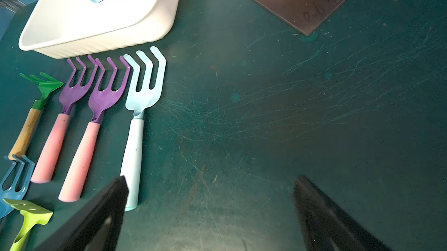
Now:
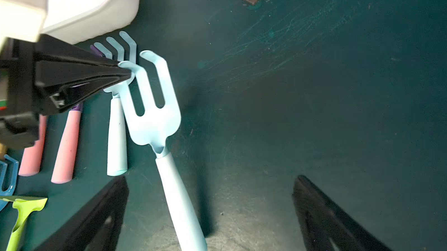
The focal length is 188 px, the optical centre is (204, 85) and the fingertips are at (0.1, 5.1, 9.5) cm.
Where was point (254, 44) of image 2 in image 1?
[305, 84]
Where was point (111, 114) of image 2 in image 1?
[130, 136]
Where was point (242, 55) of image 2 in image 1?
[288, 95]
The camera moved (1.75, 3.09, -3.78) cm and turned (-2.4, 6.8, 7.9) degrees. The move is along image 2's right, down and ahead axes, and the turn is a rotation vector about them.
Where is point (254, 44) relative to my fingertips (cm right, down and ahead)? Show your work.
Same point in image 1: (305, 84)
Lens distortion: small
Without the rotation = (305, 84) rotated by (2.4, -6.8, -7.9) degrees = (277, 65)
Shift in x = 277 - 254 = 23 px
Pixels from centre = 277 - 204 = 73 px
Depth = (focal length * move right - pixels from centre * move ahead) / shift = (188 * 1.75 - 73 * (-3.78)) / 23 = (329 - (-275.94)) / 23 = 604.94 / 23 = 26.3 cm
Right of the camera ~ 7.0 cm
Down from the camera ~ -5.4 cm
Offset = (right, down, depth) - fingertips = (7.0, -5.4, 26.3) - (0.1, 5.1, 9.5) = (6.9, -10.5, 16.8) cm
If I closed now, would that point be between the fingertips? no
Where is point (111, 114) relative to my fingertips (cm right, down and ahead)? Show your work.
Same point in image 1: (130, 136)
Lens distortion: small
Without the rotation = (130, 136) rotated by (2.4, -6.8, -7.9) degrees = (112, 142)
Shift in y = 142 - 114 = 28 px
Pixels from centre = 142 - 85 = 57 px
Depth = (focal length * move down - pixels from centre * move ahead) / shift = (188 * 3.09 - 57 * (-3.78)) / 28 = (580.92 - (-215.46)) / 28 = 796.38 / 28 = 28.4 cm
Right of the camera ~ -14.1 cm
Down from the camera ~ 4.1 cm
Offset = (right, down, depth) - fingertips = (-14.1, 4.1, 28.4) - (0.1, 5.1, 9.5) = (-14.2, -1.0, 18.9) cm
If I closed now, would that point be between the fingertips? no
